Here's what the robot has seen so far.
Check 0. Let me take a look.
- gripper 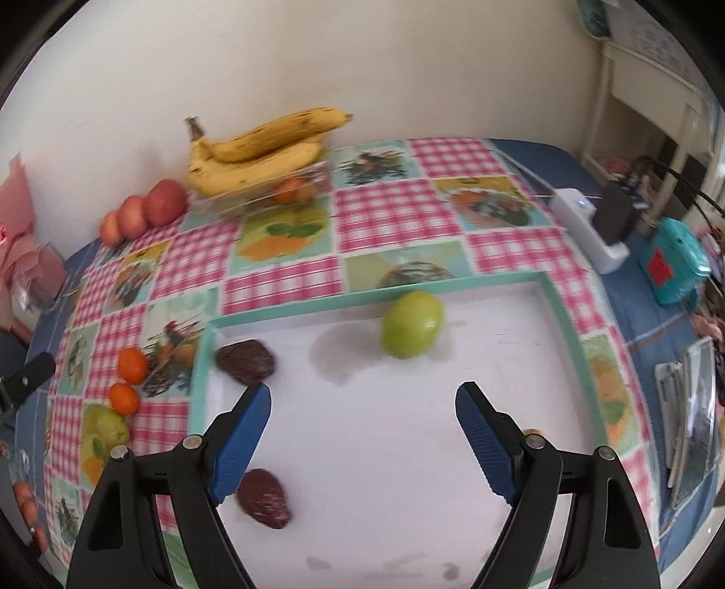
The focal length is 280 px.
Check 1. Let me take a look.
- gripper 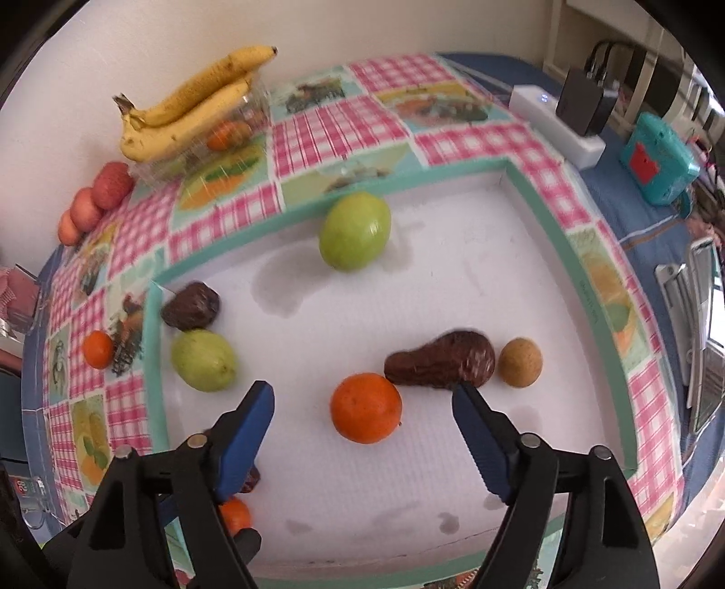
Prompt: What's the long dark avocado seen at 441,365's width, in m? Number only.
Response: 0.025

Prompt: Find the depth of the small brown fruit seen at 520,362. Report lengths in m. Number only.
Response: 0.125

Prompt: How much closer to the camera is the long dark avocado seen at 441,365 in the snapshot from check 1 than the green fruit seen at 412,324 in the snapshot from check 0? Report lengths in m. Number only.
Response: 0.056

